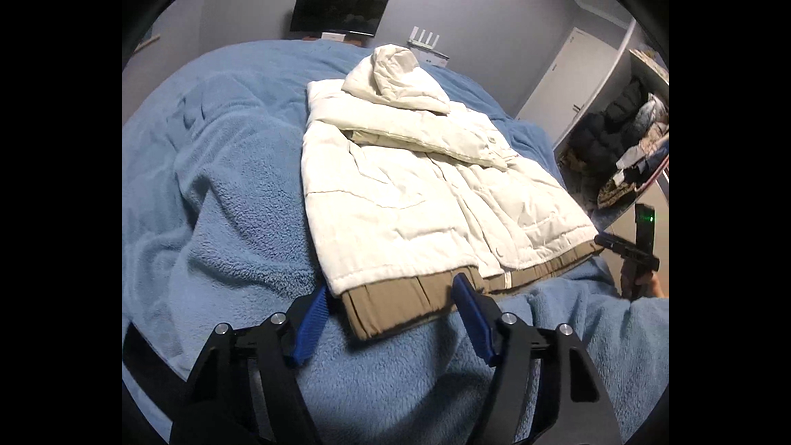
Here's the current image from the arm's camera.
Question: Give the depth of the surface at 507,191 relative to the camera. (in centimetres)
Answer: 33.0 cm

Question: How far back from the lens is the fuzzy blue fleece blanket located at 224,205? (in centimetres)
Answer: 11.7 cm

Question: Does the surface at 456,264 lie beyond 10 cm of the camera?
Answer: yep

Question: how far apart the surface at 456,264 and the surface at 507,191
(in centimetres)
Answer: 26.8 cm

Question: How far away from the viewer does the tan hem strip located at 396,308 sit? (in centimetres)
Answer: 10.2 cm

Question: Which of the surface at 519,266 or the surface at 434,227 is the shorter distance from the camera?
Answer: the surface at 434,227

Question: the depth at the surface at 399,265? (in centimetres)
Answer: 11.5 cm

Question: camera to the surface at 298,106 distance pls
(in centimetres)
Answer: 36.5 cm

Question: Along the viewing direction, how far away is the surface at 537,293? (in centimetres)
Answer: 18.2 cm

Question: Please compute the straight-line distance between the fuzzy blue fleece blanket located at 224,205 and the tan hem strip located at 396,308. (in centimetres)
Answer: 14.0 cm

